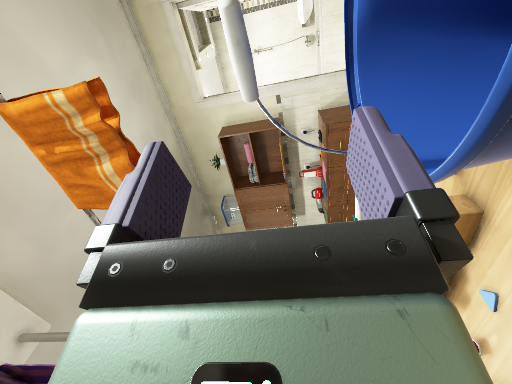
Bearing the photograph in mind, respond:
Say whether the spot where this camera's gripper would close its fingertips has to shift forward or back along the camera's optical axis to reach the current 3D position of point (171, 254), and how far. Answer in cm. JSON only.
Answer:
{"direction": "back", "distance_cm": 5.9}

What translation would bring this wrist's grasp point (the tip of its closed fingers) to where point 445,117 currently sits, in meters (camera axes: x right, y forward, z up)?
(0.227, 0.155, 0.069)

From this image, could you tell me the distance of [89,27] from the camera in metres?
1.753

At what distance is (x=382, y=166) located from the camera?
84 mm

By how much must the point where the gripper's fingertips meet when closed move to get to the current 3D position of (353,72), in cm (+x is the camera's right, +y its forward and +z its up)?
(13.6, 20.3, 14.7)

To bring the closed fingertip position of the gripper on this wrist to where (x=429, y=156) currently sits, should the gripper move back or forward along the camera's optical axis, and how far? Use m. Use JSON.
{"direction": "forward", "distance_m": 0.119}

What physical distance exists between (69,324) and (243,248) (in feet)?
5.971

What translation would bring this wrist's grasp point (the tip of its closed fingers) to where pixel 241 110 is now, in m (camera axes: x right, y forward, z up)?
(-0.168, 2.568, 0.913)

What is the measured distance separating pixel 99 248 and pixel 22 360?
5.136ft

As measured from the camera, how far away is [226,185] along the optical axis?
3.332 m

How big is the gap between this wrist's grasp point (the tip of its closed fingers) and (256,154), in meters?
2.821

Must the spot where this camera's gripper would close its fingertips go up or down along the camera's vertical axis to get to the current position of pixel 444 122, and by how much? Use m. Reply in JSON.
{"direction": "up", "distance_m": 0.062}

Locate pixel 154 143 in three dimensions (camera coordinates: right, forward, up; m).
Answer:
(-0.052, 0.121, 0.025)

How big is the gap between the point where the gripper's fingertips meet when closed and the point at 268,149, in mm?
2871

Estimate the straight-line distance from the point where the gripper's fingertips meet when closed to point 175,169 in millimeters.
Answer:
47

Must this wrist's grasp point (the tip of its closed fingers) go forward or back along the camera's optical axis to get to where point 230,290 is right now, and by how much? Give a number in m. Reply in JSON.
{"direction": "back", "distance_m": 0.069}

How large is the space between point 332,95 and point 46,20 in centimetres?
237.3

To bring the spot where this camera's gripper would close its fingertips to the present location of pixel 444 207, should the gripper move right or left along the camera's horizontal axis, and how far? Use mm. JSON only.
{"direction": "right", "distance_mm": 53}

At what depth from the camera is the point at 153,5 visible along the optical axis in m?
2.180

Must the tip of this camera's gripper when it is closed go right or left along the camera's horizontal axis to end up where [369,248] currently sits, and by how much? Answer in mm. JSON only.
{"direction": "right", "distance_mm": 27}
